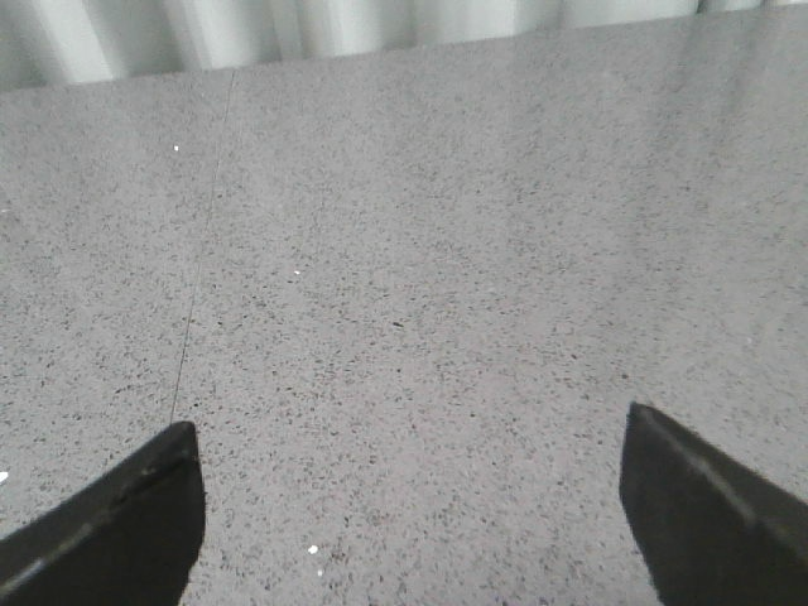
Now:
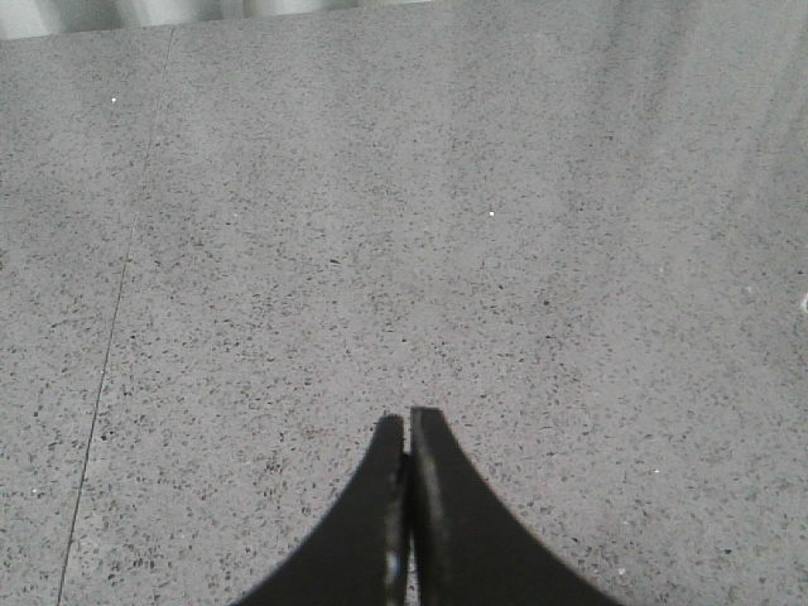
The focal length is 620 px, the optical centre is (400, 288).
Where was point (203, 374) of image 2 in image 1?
[266, 448]
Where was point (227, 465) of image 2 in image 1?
[291, 551]
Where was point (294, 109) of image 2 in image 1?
[355, 157]
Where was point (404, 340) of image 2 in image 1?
[472, 415]
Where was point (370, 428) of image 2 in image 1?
[439, 516]
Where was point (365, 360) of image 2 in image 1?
[432, 437]
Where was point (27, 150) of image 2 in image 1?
[93, 202]
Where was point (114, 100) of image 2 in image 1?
[176, 148]
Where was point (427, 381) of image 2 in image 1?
[498, 463]
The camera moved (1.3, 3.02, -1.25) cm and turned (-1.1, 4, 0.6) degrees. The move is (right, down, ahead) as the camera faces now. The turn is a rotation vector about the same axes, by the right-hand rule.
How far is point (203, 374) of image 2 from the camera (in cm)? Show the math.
Match in image 1: (266, 448)
Lens distortion: small
Without the rotation = (266, 448) rotated by (1.1, -4, -0.6) degrees = (222, 440)
Parallax in y = 440 - 374 = 66 px
Pixels from centre = 440 - 288 = 152 px
Depth = (focal length × move down - pixels from centre × move ahead) / parallax = (620 × 3.02 - 152 × (-1.25)) / 66 = (1872.4 - (-190)) / 66 = 2062.4 / 66 = 31.2 cm
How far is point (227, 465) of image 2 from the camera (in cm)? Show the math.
Match in image 1: (291, 551)
Lens distortion: small
Without the rotation = (291, 551) rotated by (1.1, -4, -0.6) degrees = (250, 542)
Parallax in y = 542 - 465 = 77 px
Pixels from centre = 542 - 288 = 254 px
Depth = (focal length × move down - pixels from centre × move ahead) / parallax = (620 × 3.02 - 254 × (-1.25)) / 77 = (1872.4 - (-317.5)) / 77 = 2189.9 / 77 = 28.4 cm
